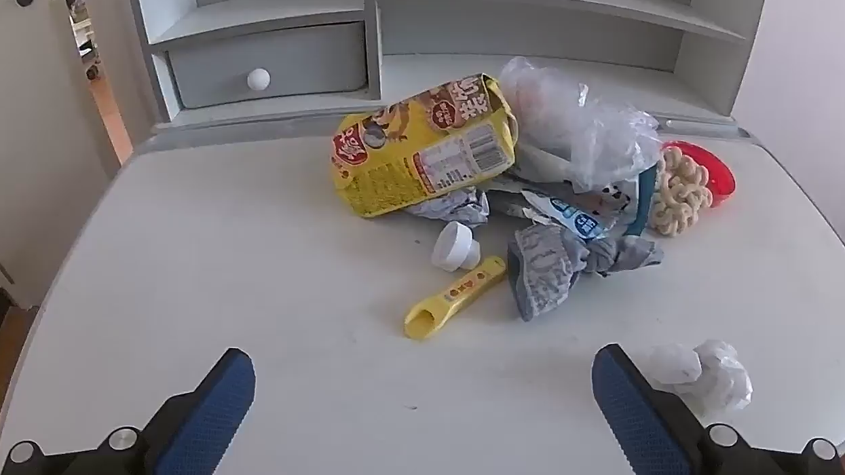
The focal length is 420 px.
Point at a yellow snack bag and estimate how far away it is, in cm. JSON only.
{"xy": [425, 146], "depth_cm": 25.4}
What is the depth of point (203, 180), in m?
0.343
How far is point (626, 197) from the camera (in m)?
0.252
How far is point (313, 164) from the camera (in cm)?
35.4
